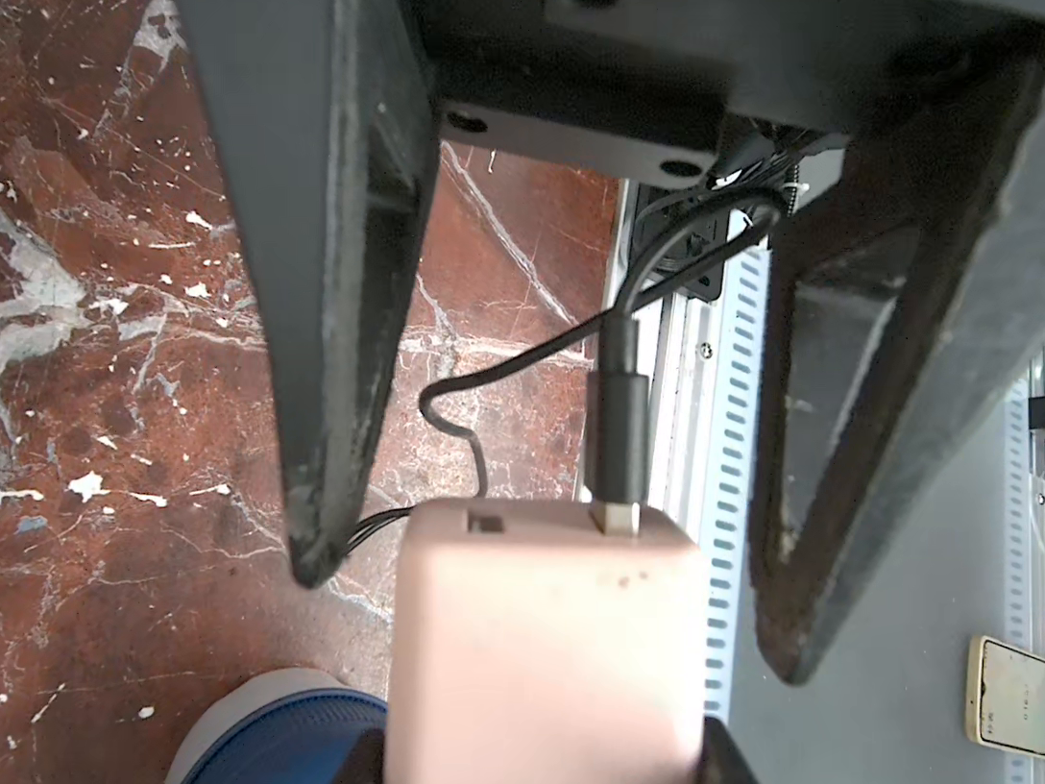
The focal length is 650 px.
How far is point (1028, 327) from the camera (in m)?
0.073
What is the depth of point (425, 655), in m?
0.079
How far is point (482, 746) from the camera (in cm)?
8.0
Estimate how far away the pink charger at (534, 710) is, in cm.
8.1
